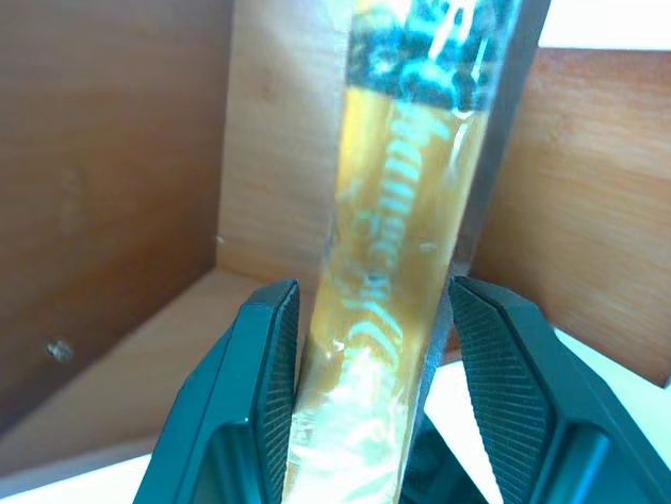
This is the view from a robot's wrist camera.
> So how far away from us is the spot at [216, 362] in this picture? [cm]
6.9 centimetres
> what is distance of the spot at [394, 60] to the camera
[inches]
2.7 inches
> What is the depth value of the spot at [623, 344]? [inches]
9.9 inches
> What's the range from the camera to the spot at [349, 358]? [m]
0.086 metres
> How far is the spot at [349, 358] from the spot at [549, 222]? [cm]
24.8 centimetres
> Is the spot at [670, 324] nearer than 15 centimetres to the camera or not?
nope
